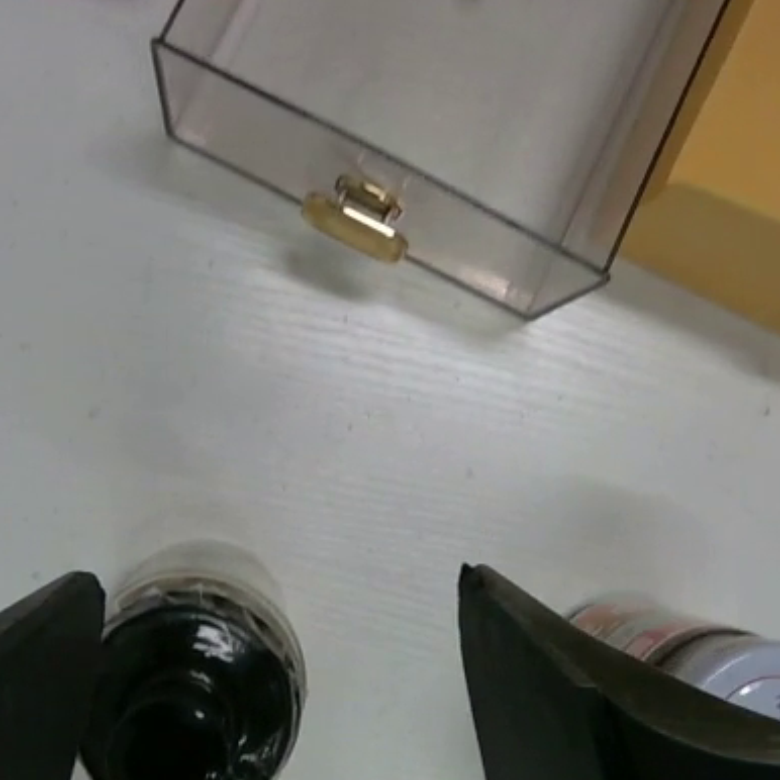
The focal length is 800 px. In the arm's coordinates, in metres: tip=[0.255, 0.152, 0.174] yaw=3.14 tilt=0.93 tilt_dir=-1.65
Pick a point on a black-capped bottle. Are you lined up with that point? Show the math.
Black-capped bottle: at (192, 688)
Where the gripper would land if it went straight down: (254, 555)
Offset right in the image: about -0.017 m
Offset up in the image: about -0.024 m
Image right, in the arm's axes = (cos(yaw), sin(yaw)) = (cos(3.14), sin(3.14)) = (-1.000, 0.002)
Image up, in the arm's axes = (-sin(yaw), cos(yaw)) = (-0.002, -1.000)
Move = offset right * image right + offset up * image up = -0.017 * (-1.000, 0.002) + (-0.024) * (-0.002, -1.000) = (0.017, 0.024) m
Target = tip + move = (0.255, 0.152) + (0.017, 0.024) = (0.272, 0.176) m
Distance to move = sqrt(0.017^2 + 0.024^2) = 0.029 m
Lined up (within 0.02 m)? 0.029 >= 0.02, so no
